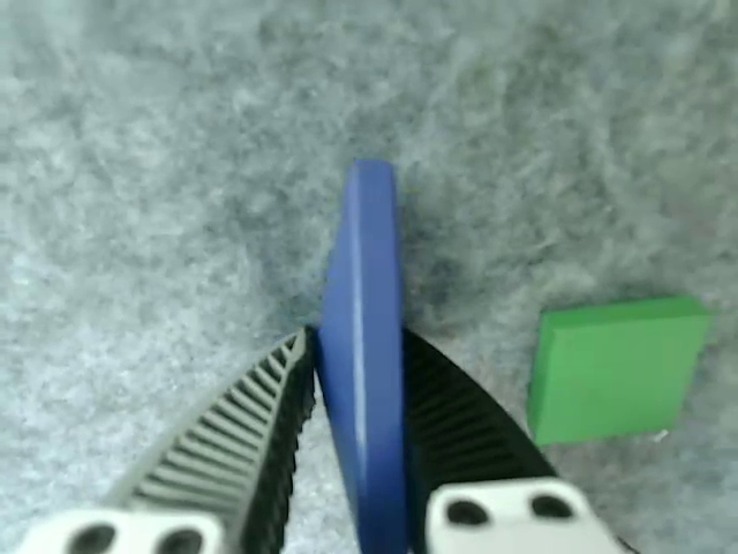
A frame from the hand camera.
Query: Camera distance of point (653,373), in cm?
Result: 12.0
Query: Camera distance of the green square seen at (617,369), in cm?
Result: 11.9
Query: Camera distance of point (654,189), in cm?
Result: 10.2
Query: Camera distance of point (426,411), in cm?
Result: 9.9
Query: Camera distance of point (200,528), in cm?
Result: 7.1
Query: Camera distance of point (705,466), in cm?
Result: 14.9
